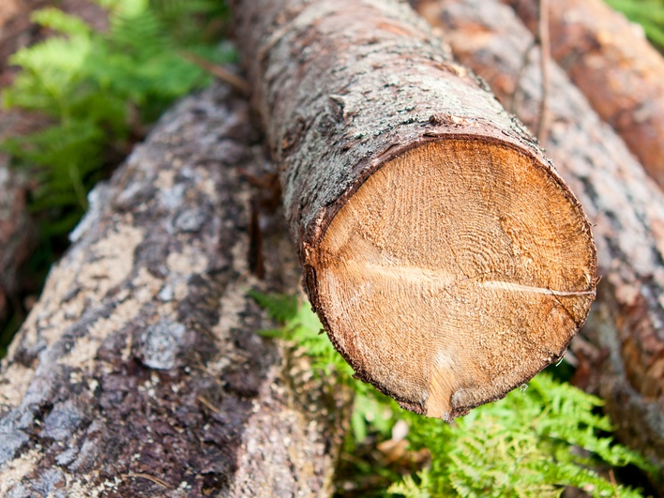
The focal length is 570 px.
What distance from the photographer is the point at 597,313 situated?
252cm

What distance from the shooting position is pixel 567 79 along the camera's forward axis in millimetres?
3459

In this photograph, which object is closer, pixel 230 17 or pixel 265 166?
pixel 265 166

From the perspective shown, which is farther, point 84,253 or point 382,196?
point 84,253

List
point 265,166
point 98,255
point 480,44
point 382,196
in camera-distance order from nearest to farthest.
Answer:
point 382,196 → point 98,255 → point 265,166 → point 480,44

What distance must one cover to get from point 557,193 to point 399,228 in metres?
0.40

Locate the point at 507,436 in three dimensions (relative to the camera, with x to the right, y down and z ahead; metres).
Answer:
(0.60, 0.64, 1.94)

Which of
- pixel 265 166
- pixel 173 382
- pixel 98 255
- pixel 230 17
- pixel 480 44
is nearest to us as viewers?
pixel 173 382

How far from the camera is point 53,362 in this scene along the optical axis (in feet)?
6.05

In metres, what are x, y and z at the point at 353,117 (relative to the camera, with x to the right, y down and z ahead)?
(0.06, -0.37, 1.61)

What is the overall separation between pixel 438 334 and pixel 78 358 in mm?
1173

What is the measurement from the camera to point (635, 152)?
3.22 m

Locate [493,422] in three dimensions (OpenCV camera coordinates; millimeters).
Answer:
(552, 592, 1945)

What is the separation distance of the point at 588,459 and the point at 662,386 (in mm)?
416

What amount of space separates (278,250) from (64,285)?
0.84 metres

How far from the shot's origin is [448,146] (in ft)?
4.49

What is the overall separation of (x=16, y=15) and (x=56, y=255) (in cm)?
210

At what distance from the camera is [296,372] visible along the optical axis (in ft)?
6.63

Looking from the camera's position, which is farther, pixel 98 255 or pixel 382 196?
pixel 98 255

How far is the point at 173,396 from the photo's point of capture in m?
1.80

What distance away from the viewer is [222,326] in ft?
6.67

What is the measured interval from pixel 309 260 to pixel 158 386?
771 millimetres

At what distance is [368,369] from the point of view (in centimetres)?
149
